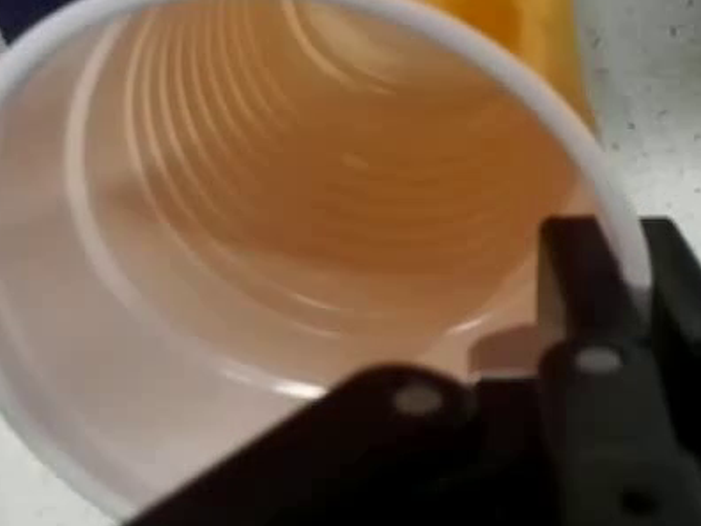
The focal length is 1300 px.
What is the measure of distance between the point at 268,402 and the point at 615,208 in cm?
7.3

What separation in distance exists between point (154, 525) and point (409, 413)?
2.6 cm

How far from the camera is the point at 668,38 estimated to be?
13.88 inches

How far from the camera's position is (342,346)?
8.16 inches

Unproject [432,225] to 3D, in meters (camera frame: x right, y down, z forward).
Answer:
(0.014, -0.007, 0.222)

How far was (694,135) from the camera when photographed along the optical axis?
0.369 m

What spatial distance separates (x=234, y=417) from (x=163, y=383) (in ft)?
0.038

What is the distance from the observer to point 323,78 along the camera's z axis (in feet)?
0.797

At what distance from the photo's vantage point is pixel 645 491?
0.100 metres

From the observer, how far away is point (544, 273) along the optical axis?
0.156 m

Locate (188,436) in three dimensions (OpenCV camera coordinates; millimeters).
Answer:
(-23, 24, 186)

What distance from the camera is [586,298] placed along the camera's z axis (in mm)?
144

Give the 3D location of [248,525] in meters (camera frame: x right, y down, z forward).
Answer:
(-0.008, 0.021, 0.105)

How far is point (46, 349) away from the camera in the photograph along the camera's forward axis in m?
0.181

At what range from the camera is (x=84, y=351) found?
0.608ft

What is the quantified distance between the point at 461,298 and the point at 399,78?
0.052m
